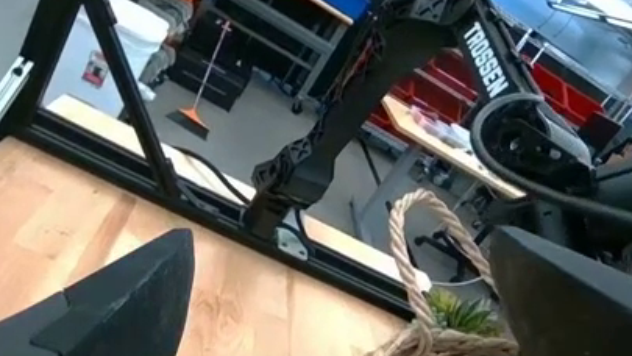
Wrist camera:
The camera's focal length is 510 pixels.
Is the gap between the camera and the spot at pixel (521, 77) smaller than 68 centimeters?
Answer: Yes.
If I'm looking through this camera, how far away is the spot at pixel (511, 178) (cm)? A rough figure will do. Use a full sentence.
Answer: Judging by eye, the spot at pixel (511, 178) is 38 centimeters from the camera.
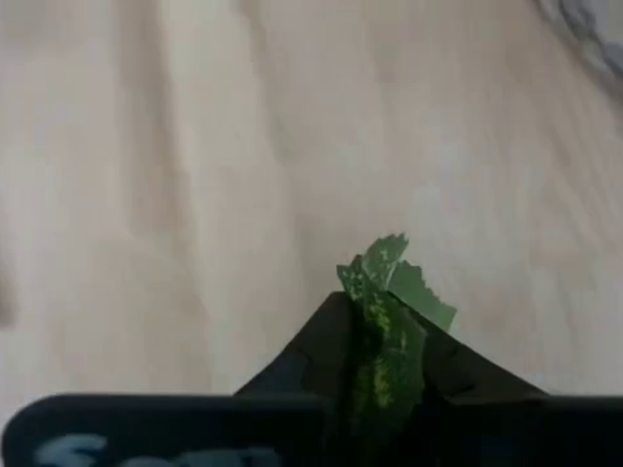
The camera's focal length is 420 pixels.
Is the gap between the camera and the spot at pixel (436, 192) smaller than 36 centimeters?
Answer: Yes.
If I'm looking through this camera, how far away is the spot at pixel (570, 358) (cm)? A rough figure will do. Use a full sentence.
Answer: Judging by eye, the spot at pixel (570, 358) is 17 centimeters from the camera.
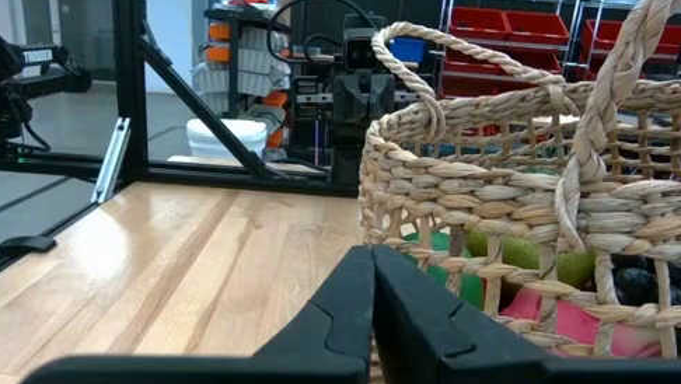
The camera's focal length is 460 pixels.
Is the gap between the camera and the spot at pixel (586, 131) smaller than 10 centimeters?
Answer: No.
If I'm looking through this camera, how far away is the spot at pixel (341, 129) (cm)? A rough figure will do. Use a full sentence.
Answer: Judging by eye, the spot at pixel (341, 129) is 72 centimeters from the camera.
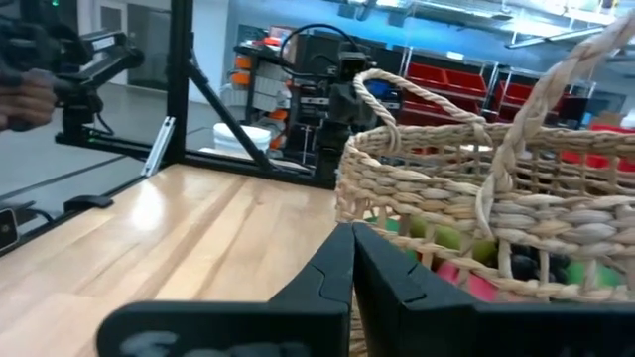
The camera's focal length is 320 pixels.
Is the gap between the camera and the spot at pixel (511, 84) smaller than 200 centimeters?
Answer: No.
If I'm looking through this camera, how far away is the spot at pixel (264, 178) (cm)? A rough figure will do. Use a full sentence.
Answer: Judging by eye, the spot at pixel (264, 178) is 75 centimeters from the camera.
